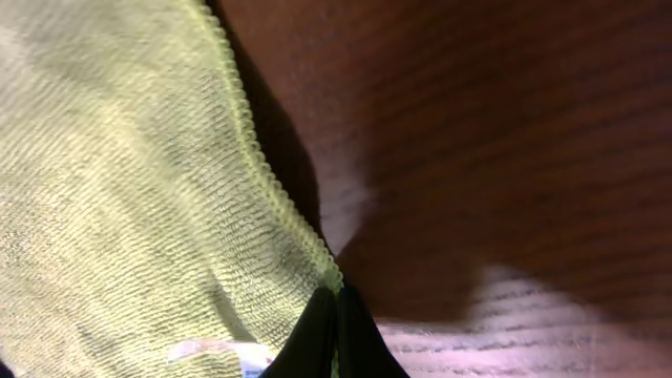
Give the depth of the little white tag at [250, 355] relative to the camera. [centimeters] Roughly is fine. About 12 centimeters from the camera.
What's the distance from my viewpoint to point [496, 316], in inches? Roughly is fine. 3 inches, roughly.
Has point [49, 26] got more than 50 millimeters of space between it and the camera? yes
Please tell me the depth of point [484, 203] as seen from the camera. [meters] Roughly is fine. Around 0.07 meters.
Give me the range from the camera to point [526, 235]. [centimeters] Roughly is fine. 7 centimeters from the camera.
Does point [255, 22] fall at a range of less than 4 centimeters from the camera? no
